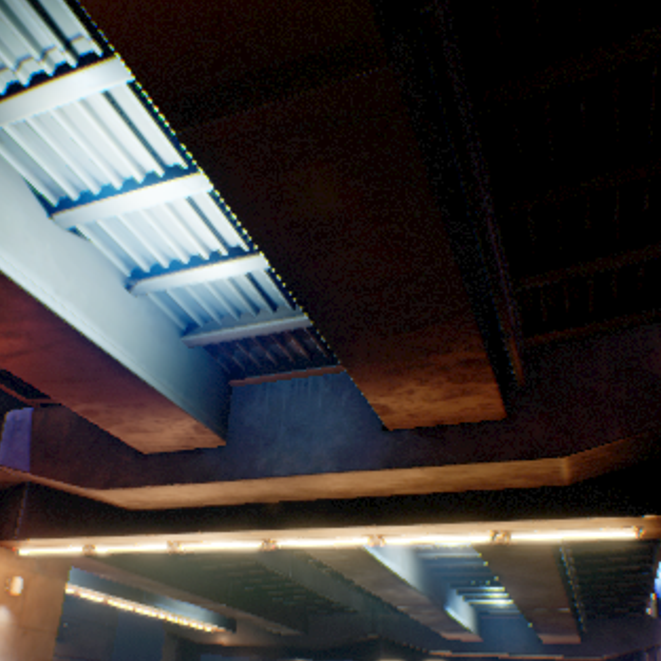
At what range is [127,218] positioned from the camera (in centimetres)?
1009

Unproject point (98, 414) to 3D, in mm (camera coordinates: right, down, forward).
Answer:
(-4435, 1648, 12445)

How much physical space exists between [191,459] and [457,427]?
212 inches

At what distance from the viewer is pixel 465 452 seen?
11.5 metres

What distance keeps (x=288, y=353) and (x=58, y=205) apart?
16.6ft

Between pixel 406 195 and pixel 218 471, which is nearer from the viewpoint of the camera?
pixel 406 195

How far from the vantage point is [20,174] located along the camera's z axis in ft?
30.3

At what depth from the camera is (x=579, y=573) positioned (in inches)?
1131

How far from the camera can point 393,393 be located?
1113 cm

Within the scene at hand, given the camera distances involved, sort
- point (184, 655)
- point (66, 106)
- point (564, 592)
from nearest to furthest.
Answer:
point (66, 106) → point (564, 592) → point (184, 655)

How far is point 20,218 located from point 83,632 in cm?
5255

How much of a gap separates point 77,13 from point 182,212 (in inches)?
122

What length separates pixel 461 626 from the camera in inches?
1366

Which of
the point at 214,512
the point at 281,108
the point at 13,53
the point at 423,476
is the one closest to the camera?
the point at 281,108

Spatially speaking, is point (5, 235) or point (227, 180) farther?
point (5, 235)

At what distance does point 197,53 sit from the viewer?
5927mm

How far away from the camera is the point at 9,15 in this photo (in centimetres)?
742

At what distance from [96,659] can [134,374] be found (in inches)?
2048

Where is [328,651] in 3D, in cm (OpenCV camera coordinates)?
(-17, 2156, 4248)

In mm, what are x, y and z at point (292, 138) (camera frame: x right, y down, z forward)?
(-386, -1724, 6655)

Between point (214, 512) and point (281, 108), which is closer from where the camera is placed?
point (281, 108)

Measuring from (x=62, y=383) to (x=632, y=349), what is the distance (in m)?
9.53

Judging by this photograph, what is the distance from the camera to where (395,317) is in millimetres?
9192
